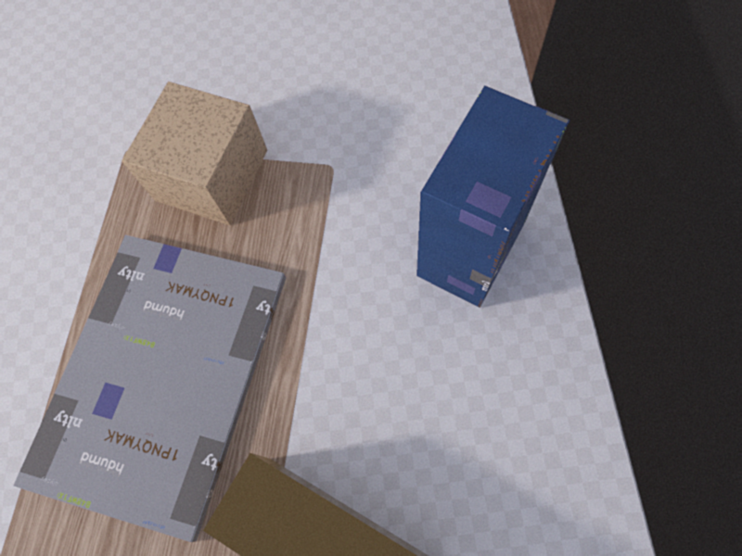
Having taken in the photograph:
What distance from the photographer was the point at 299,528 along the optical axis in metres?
0.409

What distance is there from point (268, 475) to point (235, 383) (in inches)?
4.14

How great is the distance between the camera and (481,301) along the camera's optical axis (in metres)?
0.510

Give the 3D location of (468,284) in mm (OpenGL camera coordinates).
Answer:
(81, -6, -491)

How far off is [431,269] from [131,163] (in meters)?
0.273

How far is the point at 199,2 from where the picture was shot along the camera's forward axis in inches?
26.34

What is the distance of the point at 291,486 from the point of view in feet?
1.374

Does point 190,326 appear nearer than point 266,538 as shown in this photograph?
No

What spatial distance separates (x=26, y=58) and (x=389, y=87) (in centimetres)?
40.2

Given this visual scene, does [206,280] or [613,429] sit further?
[206,280]

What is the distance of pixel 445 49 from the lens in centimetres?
62.8

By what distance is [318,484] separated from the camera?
48.3cm

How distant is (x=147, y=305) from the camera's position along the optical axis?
0.532 meters

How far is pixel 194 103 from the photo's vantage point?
0.530 meters

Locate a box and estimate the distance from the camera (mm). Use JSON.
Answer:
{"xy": [483, 192], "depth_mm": 388}

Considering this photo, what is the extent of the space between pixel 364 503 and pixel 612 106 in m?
0.891

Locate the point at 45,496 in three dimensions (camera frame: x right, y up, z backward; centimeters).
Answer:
(-26.2, -17.6, -48.0)

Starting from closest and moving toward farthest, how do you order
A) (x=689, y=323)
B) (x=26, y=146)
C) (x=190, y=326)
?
(x=190, y=326) < (x=26, y=146) < (x=689, y=323)
